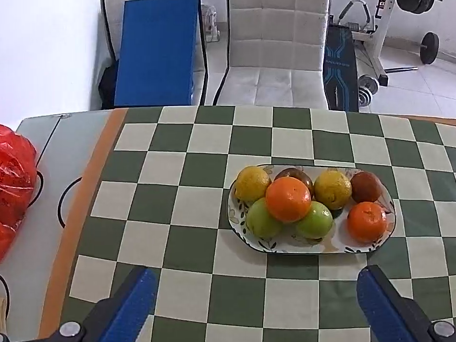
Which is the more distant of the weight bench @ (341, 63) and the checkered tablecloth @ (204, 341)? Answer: The weight bench
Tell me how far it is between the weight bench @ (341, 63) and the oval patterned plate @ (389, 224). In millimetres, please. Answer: Roughly 1422 millimetres
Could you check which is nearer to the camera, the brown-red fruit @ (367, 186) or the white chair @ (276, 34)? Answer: The brown-red fruit
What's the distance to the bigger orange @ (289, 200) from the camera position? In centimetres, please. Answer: Roughly 36.8 centimetres
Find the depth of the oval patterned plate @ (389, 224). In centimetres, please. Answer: Roughly 42.8 centimetres
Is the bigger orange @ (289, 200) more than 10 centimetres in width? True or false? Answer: False
